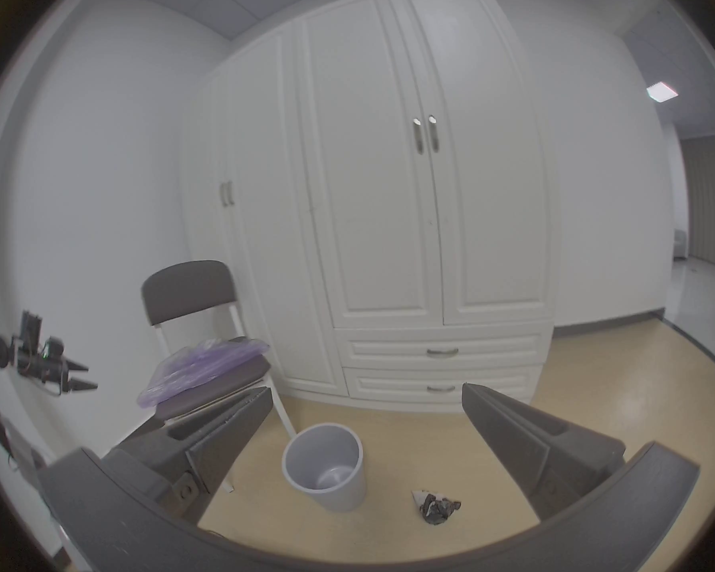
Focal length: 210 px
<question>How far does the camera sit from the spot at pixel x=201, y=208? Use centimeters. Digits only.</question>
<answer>82.8</answer>
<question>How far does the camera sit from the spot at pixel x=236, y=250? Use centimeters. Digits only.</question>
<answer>82.3</answer>
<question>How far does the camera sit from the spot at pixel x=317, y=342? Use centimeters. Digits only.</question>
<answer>83.3</answer>
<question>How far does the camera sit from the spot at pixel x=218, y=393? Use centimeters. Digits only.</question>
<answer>48.2</answer>
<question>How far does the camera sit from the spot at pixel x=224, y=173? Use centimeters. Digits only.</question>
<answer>73.4</answer>
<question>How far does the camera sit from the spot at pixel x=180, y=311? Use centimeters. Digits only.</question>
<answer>67.3</answer>
